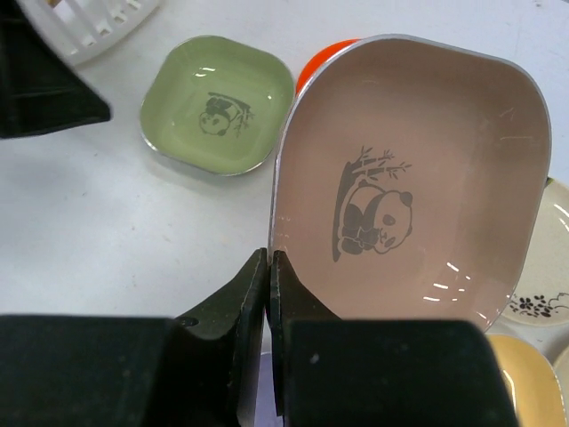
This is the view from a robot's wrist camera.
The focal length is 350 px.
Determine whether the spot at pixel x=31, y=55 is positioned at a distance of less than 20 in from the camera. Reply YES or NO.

YES

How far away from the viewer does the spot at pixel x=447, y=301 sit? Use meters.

0.191 m from the camera.

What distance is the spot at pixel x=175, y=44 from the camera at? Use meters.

Looks like 0.405 m.

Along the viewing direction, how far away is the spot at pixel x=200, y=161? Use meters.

Depth: 0.373 m.

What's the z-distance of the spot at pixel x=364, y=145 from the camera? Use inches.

The spot at pixel x=364, y=145 sits about 6.5 in away.

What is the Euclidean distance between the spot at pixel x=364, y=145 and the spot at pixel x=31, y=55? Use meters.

Roughly 0.206 m in a straight line.

